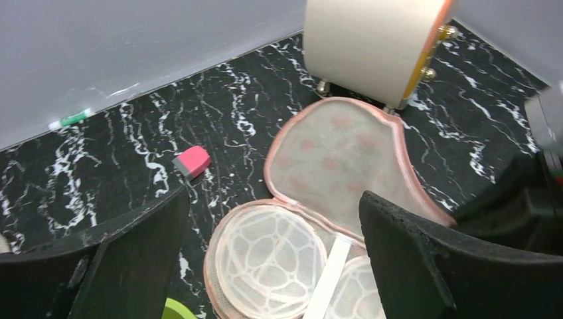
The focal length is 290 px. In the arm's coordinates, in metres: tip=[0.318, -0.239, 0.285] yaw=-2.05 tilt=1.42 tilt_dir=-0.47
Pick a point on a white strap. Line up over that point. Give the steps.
White strap: pixel (329, 278)
Going straight down, the gripper lands at: (282, 281)
Error right in the picture ≈ 0.060 m
Error up in the picture ≈ 0.002 m
Picture right, in the arm's axes = (cos(yaw), sin(yaw)) = (cos(-2.05), sin(-2.05)) = (-0.461, -0.887)
Picture up, in the arm's axes = (-sin(yaw), cos(yaw)) = (0.887, -0.461)
Move = error right · picture right + error up · picture up = 0.060 · (-0.461, -0.887) + 0.002 · (0.887, -0.461) = (-0.026, -0.054) m
New position = tip + move = (0.318, -0.239) + (-0.026, -0.054) = (0.292, -0.293) m
Distance to move = √((-0.026)² + (-0.054)²) = 0.060 m
Lined up before the move (within 0.02 m)? 0.060 ≥ 0.02, so no
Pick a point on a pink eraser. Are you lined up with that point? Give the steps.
Pink eraser: pixel (192, 161)
Going straight down, the gripper lands at: (282, 281)
Error right in the picture ≈ -0.145 m
Error up in the picture ≈ 0.178 m
Picture right, in the arm's axes = (cos(yaw), sin(yaw)) = (cos(-2.05), sin(-2.05)) = (-0.461, -0.887)
Picture up, in the arm's axes = (-sin(yaw), cos(yaw)) = (0.887, -0.461)
Move = error right · picture right + error up · picture up = -0.145 · (-0.461, -0.887) + 0.178 · (0.887, -0.461) = (0.225, 0.047) m
New position = tip + move = (0.318, -0.239) + (0.225, 0.047) = (0.543, -0.192) m
Distance to move = √(0.225² + 0.047²) = 0.230 m
Lined up (within 0.02 m)? 0.230 ≥ 0.02, so no
